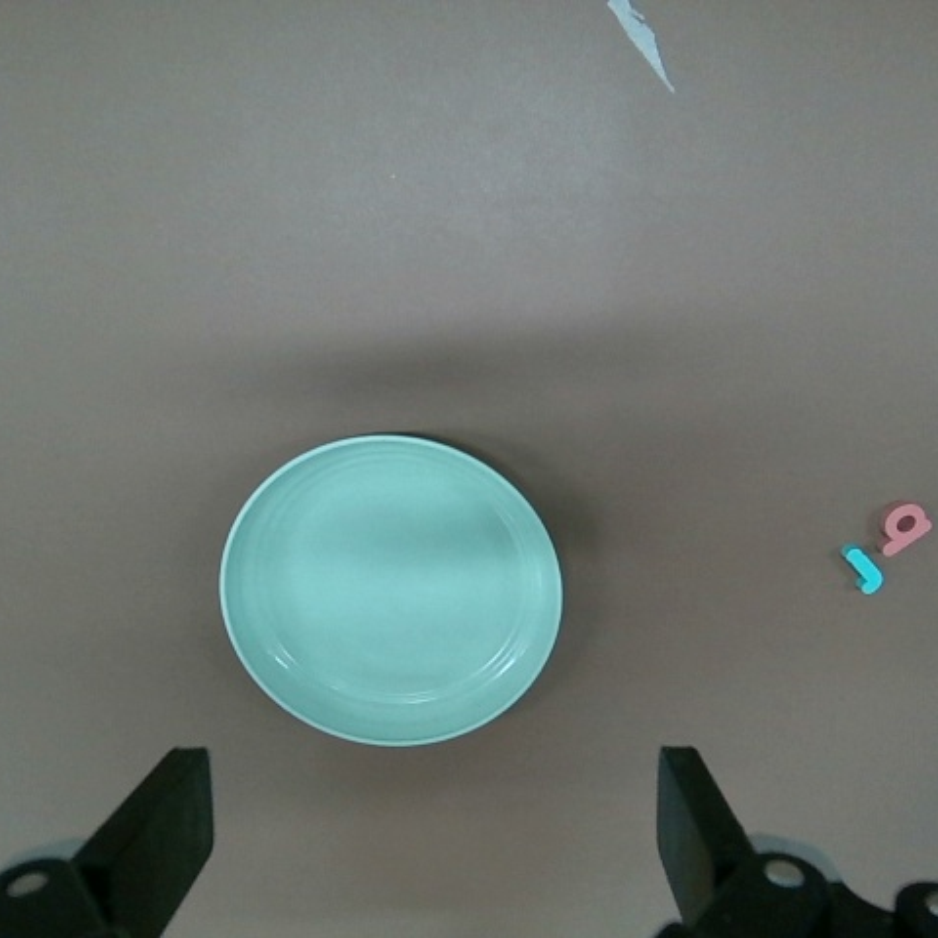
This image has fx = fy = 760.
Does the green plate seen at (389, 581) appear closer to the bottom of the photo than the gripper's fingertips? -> no
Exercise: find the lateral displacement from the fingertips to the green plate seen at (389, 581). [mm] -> 48mm left
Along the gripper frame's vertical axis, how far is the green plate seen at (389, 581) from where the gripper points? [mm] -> 26mm down
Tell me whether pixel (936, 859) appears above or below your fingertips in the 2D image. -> below
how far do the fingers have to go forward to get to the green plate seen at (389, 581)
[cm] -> 29.3cm
